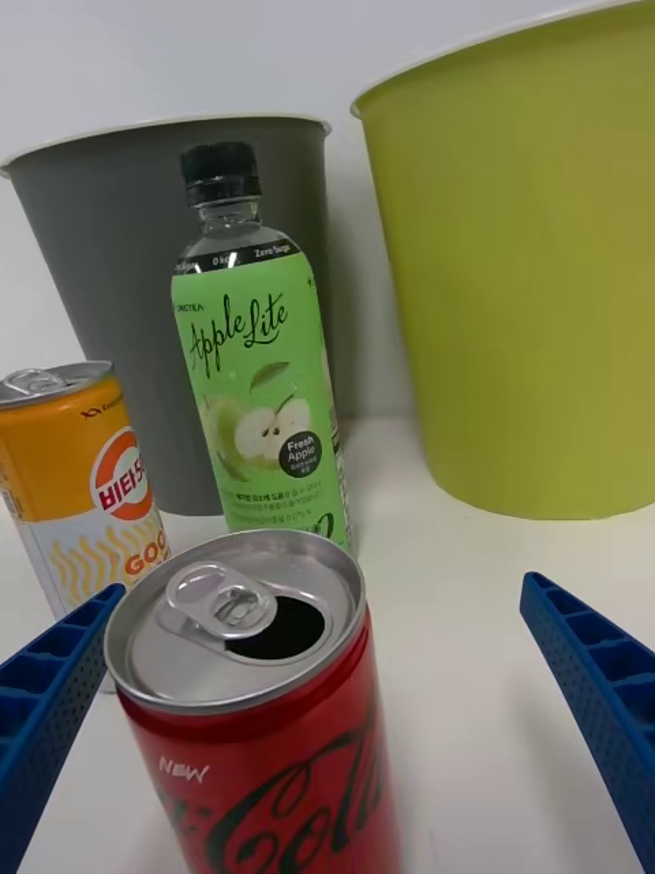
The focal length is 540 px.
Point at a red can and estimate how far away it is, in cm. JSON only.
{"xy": [253, 724], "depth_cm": 8.8}
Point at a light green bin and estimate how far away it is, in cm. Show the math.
Pixel: (532, 258)
Edge pixels: (503, 36), (503, 514)
Size in pixels = 514 − 36 = 478 px
Actual size ≈ 22.7 cm
Distance = focal length × actual size ÷ size in pixels = 540 × 22.7 ÷ 478 = 25.6 cm
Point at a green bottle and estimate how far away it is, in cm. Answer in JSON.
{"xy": [258, 396], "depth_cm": 22.4}
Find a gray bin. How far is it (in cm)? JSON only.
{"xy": [124, 258], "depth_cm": 28.0}
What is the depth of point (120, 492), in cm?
20.1
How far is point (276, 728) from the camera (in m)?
0.089
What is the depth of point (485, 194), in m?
0.233
